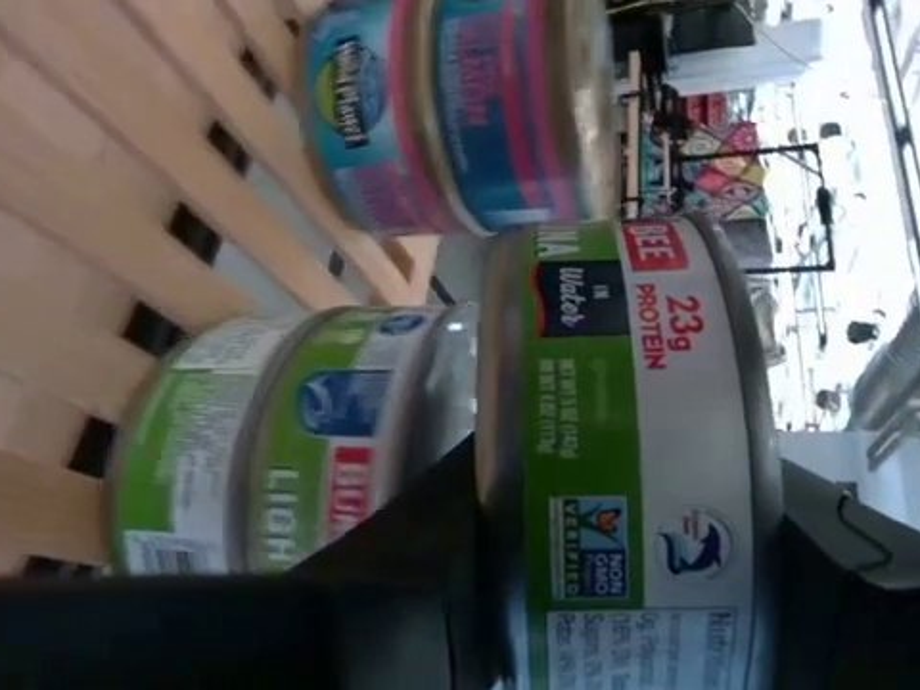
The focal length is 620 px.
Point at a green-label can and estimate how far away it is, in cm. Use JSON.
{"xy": [629, 462], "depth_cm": 7.0}
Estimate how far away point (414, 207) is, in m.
0.193
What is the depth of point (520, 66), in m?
0.164
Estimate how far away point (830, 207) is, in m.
3.330
